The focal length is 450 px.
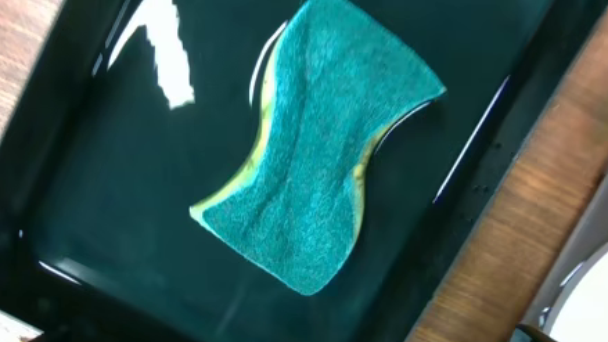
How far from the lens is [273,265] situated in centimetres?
19.3

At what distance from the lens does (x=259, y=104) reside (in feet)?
0.712

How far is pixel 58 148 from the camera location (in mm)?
212

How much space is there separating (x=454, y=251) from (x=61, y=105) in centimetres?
18.4

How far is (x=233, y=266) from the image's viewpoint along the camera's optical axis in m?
0.223

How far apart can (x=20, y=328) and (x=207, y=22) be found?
0.600 ft

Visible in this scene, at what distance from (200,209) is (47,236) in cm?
8.9

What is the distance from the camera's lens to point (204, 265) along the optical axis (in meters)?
0.222

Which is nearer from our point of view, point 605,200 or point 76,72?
point 76,72

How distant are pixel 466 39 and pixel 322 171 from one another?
9.7cm

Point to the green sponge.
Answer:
(315,137)

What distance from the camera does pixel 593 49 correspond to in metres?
0.221

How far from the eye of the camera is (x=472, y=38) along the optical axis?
216 mm

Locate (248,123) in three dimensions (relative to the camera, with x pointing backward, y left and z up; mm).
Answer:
(-217, 27, 22)

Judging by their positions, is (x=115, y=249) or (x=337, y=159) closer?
(x=337, y=159)

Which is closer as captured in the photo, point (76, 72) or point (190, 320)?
point (76, 72)

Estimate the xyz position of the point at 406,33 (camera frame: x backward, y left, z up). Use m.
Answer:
(-0.216, -0.048, 0.064)

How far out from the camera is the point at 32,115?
185mm
